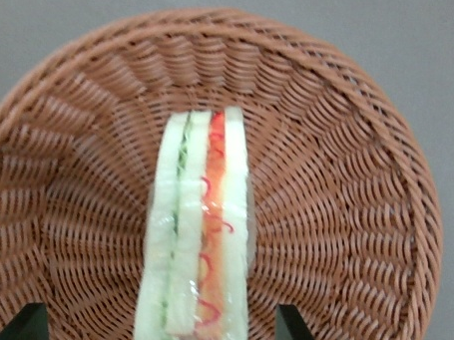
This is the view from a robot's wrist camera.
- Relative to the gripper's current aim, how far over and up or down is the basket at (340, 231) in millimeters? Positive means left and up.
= (-116, +3)
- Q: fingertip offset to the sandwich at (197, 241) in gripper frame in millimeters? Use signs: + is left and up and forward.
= (-14, +24, +18)
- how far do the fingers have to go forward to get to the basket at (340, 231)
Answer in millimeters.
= 109
